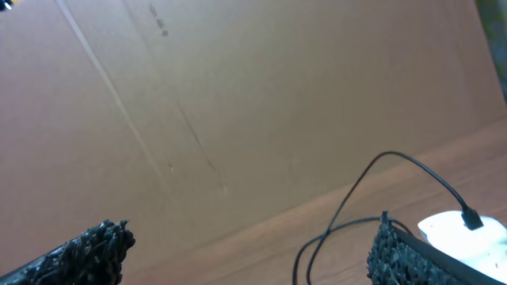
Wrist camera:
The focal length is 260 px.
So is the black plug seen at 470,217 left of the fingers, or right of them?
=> right
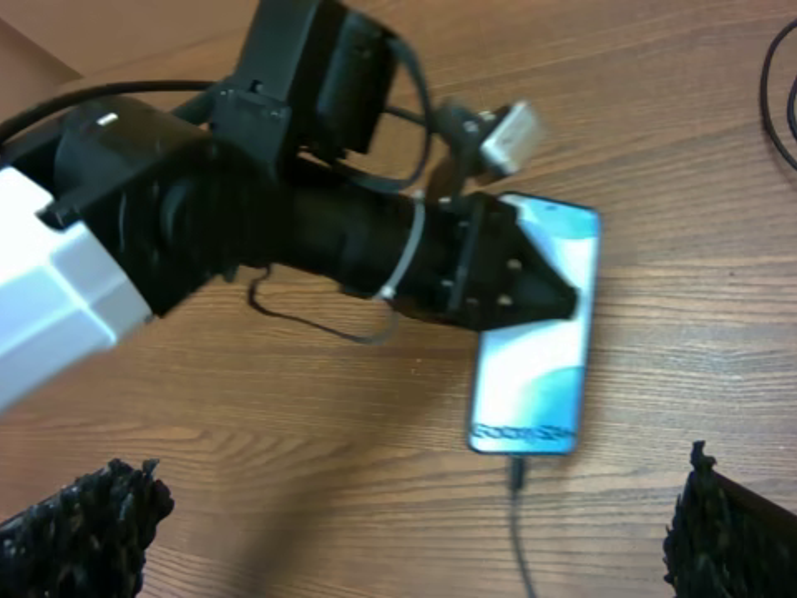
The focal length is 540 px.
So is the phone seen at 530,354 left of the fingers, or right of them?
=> right
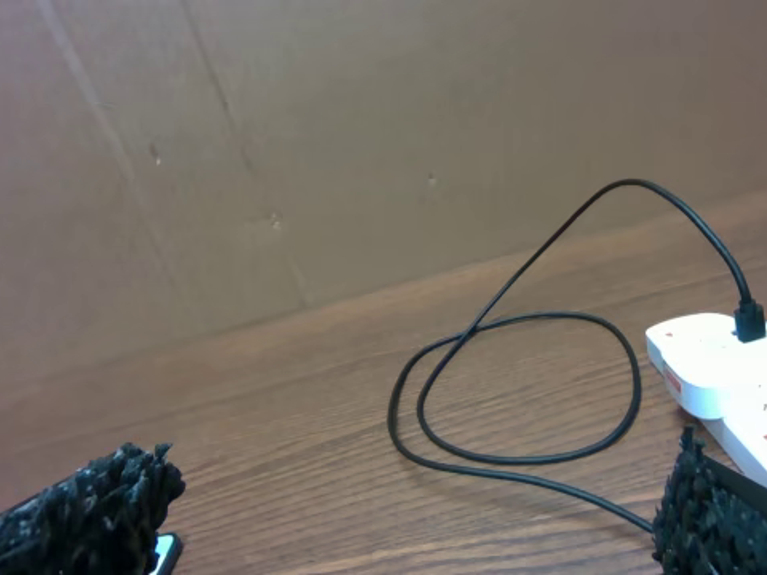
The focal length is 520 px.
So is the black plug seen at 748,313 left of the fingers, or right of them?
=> right
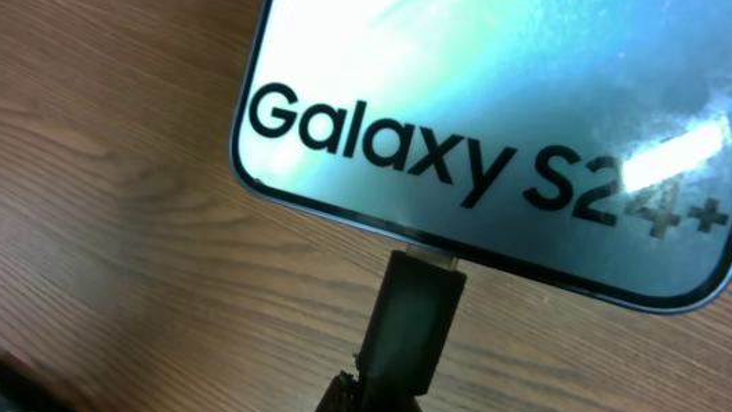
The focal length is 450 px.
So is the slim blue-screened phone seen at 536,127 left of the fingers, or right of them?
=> right
